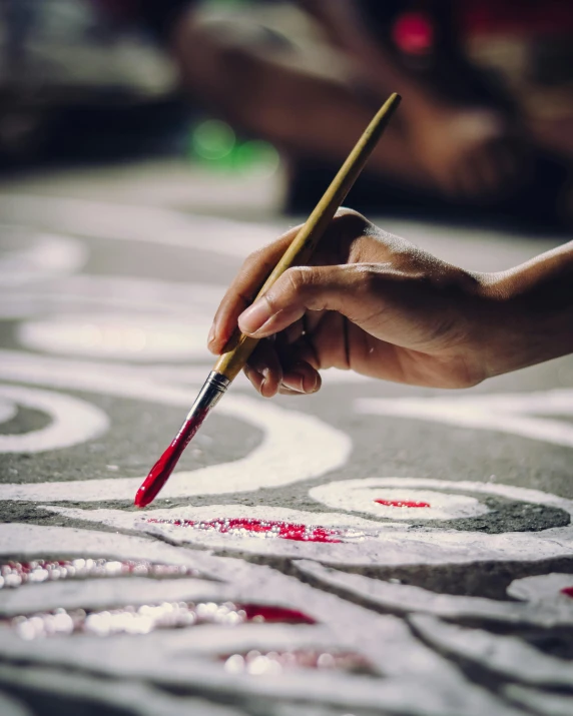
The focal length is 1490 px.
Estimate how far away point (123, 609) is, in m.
0.520
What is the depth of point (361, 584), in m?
0.546
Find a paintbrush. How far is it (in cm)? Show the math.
Pixel: (243, 340)
Endpoints: (138, 506), (397, 94)
Size in the image = sqrt((397 - 138)**2 + (506 - 94)**2) = 487 px
Physical size ~ 19.5 cm
Distance from the camera = focal length * physical size / size in the image = 1490 * 19.5 / 487 = 59.7 cm
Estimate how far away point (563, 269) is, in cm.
61.9
